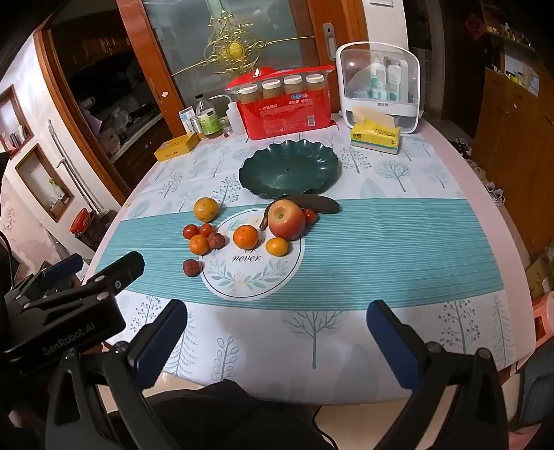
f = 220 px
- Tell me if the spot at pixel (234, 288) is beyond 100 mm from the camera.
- yep
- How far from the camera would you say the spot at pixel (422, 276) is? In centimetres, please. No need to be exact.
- Its depth is about 28 cm.
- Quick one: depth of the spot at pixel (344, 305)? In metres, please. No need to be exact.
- Close to 0.28 m.
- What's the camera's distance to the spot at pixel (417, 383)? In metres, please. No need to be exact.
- It's about 0.05 m away.
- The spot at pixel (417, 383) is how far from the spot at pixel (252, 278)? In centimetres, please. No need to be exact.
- That's roughly 31 cm.
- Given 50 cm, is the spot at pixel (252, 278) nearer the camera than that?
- yep
